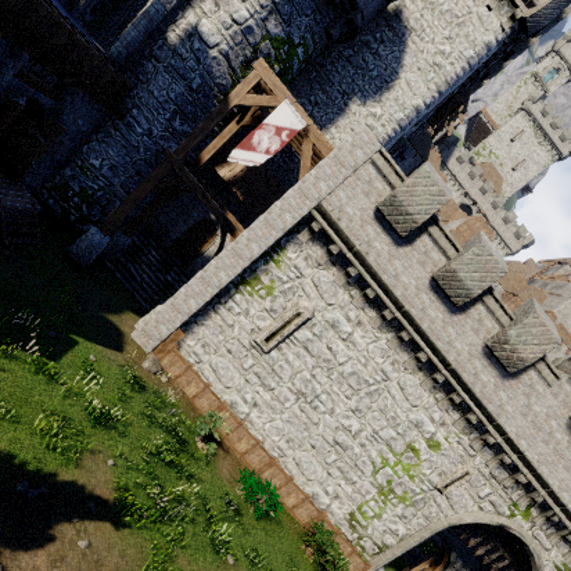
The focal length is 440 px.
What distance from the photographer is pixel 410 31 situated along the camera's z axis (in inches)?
842

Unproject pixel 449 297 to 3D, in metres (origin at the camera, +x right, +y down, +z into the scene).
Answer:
(5.42, 0.53, 15.52)

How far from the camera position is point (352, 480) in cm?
1693

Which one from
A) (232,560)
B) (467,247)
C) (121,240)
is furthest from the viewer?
(121,240)

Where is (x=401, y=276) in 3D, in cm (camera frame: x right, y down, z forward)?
(387, -18, 1574)

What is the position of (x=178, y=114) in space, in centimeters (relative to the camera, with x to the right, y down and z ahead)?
(-438, -666, 1848)

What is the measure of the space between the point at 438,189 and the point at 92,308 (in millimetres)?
12101

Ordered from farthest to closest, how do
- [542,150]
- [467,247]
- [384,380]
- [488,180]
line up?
[542,150]
[488,180]
[384,380]
[467,247]

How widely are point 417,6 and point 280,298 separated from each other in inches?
563

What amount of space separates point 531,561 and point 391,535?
5.40 metres

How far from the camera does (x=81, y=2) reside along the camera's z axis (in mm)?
17529

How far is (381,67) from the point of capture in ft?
70.6

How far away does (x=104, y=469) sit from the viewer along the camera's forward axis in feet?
32.0

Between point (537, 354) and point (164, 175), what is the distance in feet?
46.9

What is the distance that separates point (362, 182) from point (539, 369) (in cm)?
883

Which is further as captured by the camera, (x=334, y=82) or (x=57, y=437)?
(x=334, y=82)

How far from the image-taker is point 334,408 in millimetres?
16689

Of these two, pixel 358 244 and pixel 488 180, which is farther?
pixel 488 180

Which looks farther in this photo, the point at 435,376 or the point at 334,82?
the point at 334,82

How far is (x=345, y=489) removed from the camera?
16975 millimetres

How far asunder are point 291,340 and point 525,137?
7853cm

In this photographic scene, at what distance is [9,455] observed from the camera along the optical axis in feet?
25.8

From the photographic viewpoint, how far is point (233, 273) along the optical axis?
51.9 ft
